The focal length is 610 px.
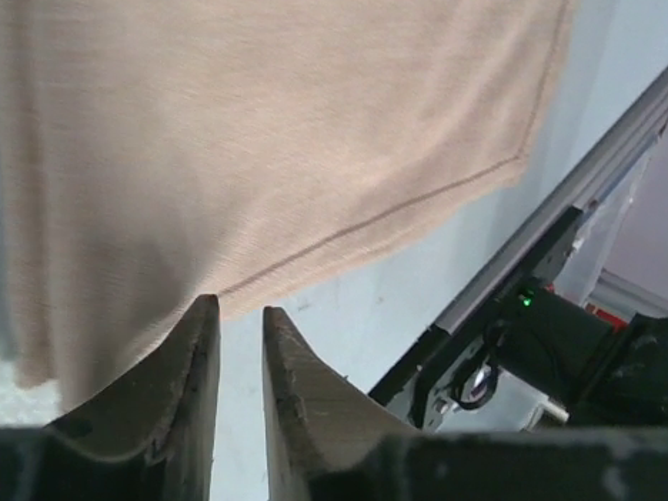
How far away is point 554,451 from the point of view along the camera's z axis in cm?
3.6

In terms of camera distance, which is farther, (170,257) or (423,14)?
(423,14)

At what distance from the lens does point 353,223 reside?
0.214m

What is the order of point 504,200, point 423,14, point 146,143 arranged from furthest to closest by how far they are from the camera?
point 504,200 → point 423,14 → point 146,143

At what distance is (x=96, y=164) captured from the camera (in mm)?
120

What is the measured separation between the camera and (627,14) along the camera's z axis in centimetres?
36.7

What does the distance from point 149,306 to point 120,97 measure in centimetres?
5.8

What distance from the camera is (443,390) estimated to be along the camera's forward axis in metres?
0.404

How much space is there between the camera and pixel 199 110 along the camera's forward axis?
135mm

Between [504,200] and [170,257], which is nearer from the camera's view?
[170,257]

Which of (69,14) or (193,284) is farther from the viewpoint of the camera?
(193,284)

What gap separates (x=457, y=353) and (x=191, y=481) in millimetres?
331

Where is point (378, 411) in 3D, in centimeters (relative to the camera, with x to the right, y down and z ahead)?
(0.6, 2.2, 8.6)

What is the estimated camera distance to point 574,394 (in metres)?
0.405

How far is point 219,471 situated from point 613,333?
0.935 ft

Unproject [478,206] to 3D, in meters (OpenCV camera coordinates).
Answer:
(0.071, -0.022, 0.323)

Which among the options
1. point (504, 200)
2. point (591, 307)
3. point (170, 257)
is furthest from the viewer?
point (591, 307)

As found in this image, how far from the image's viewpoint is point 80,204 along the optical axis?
12.2 centimetres

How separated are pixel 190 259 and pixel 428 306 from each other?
0.661 ft

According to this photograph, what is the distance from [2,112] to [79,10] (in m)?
0.022

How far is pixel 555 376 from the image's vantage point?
411 millimetres

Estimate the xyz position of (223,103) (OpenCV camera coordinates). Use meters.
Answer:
(-0.026, -0.034, 0.140)

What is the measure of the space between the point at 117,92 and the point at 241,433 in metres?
0.155
